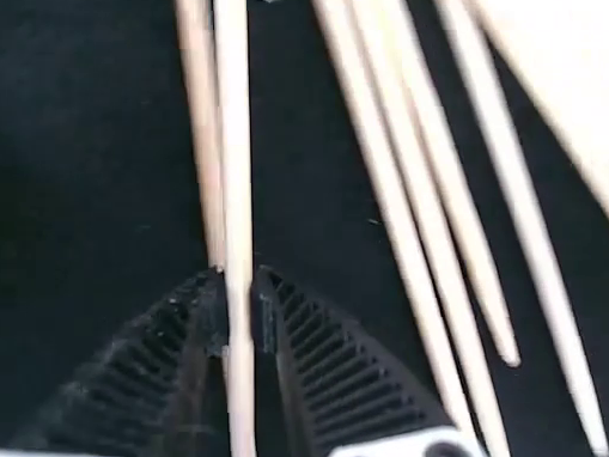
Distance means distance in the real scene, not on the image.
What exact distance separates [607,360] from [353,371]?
90mm

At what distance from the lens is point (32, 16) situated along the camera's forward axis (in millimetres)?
117

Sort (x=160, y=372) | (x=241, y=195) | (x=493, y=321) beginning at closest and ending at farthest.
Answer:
(x=160, y=372), (x=241, y=195), (x=493, y=321)

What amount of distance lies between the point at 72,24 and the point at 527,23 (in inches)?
4.04

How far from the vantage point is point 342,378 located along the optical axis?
0.10 m

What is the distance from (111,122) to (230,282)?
4.7 centimetres

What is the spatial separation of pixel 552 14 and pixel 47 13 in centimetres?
11.4

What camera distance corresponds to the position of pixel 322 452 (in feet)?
0.27

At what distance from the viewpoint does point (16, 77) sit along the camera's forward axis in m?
0.12

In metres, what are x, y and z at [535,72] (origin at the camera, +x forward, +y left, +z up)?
(0.128, -0.053, 0.036)

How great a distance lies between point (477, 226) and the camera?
13.6cm

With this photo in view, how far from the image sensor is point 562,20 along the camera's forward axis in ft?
0.41

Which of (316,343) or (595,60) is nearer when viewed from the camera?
(316,343)

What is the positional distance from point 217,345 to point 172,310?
0.01 m

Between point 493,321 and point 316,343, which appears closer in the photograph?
point 316,343

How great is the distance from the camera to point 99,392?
91 mm

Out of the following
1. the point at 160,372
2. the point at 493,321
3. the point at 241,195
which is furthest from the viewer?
the point at 493,321

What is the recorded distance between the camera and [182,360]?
9.9 cm

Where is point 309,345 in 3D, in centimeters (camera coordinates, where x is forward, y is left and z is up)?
(10.5, -0.1, -2.2)

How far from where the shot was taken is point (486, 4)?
0.12 metres

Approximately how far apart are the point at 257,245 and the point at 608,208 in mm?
87

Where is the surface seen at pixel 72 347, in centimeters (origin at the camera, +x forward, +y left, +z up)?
(13.6, 5.8, -3.0)
